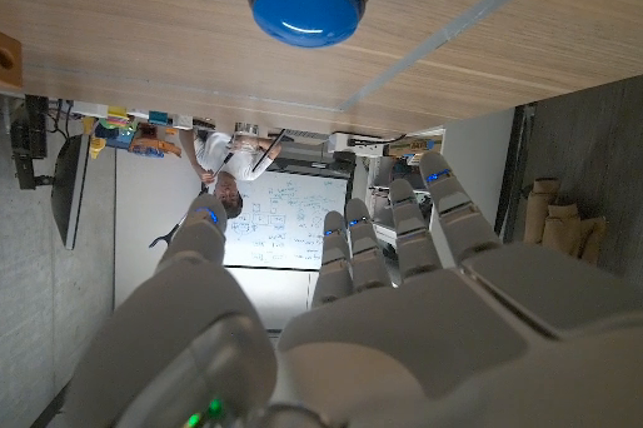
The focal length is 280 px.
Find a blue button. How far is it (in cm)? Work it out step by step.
Pixel: (307, 9)
Edges: (253, 13), (362, 13)
Size in pixels = 362 − 253 = 109 px
Real size ≈ 6.9 cm
Depth = focal length × real size ÷ size in pixels = 280 × 6.9 ÷ 109 = 17.7 cm
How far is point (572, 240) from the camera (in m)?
1.374
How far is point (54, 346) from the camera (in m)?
1.684
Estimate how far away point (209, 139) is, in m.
1.732
